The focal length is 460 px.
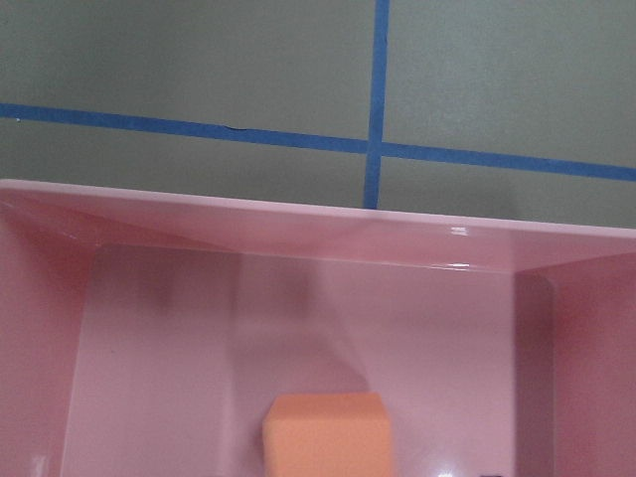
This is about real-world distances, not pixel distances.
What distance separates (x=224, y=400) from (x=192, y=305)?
6.3 centimetres

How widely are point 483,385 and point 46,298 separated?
265 mm

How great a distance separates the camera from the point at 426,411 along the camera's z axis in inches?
11.41

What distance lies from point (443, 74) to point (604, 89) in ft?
0.386

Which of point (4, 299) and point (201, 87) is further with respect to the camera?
point (201, 87)

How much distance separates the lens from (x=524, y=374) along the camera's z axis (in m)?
0.296

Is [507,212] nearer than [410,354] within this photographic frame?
No

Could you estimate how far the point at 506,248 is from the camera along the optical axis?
0.801 ft

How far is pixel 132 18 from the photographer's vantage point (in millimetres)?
329

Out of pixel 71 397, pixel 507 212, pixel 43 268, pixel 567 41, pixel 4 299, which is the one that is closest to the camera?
pixel 4 299

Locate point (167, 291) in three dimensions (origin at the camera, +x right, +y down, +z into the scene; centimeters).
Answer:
(-9.7, 3.3, 29.6)

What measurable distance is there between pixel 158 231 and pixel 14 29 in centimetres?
20.2

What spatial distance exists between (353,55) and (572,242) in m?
0.197

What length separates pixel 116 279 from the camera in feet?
0.972

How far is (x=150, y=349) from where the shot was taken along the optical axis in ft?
0.954

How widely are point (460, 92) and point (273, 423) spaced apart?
0.827 ft

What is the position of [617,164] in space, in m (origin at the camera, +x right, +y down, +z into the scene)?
(0.211, -0.054, 0.324)

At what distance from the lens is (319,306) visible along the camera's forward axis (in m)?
0.298

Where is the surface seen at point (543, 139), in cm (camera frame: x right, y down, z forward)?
(15.9, -7.1, 32.5)

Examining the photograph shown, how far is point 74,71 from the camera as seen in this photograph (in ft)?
1.055

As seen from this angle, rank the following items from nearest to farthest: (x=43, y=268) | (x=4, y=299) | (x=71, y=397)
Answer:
1. (x=4, y=299)
2. (x=43, y=268)
3. (x=71, y=397)

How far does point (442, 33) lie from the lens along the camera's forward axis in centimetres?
33.4

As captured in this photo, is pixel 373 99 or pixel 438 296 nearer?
pixel 438 296
